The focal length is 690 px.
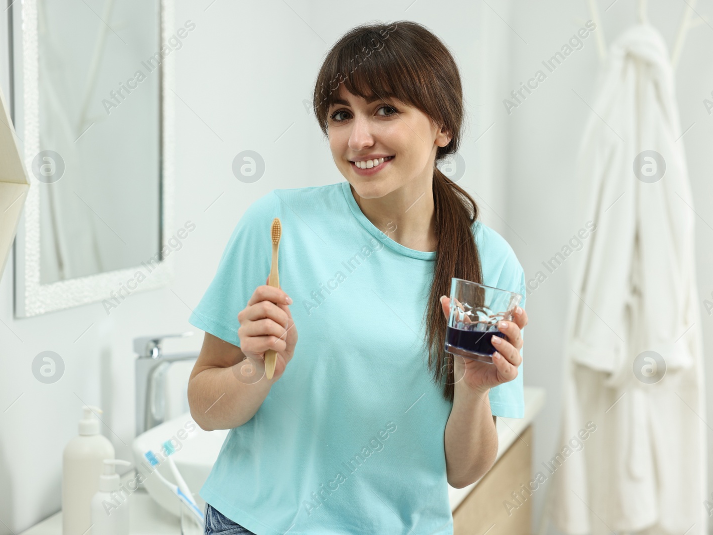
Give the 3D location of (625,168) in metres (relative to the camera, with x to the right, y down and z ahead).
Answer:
(0.70, -0.26, 1.81)

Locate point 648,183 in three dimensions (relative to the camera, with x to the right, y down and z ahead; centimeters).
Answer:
(76, -22, 180)

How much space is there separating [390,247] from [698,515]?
139 cm

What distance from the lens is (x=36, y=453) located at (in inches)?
44.8

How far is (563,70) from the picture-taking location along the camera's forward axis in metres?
2.14

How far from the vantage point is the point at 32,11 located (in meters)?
1.06

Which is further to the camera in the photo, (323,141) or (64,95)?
(323,141)

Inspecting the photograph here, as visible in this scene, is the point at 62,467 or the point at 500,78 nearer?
the point at 62,467

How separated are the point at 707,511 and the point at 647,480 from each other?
35cm

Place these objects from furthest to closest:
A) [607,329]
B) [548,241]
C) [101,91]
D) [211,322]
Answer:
1. [548,241]
2. [607,329]
3. [101,91]
4. [211,322]

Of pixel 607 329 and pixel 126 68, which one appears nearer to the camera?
pixel 126 68

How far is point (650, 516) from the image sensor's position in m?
1.84

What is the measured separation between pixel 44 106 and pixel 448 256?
0.69 m

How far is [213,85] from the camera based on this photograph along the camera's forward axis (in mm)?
1564

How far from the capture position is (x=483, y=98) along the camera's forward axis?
75.9 inches

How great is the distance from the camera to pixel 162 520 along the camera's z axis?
117 cm

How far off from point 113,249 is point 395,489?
2.34 feet

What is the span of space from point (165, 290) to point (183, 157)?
0.29 meters

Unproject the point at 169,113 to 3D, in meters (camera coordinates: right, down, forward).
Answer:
(-0.38, -0.32, 1.41)

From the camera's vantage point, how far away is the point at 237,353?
35.9 inches

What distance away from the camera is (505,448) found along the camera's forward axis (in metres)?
1.66

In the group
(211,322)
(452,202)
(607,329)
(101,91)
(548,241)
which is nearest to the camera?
(211,322)

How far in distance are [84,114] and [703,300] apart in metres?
1.78
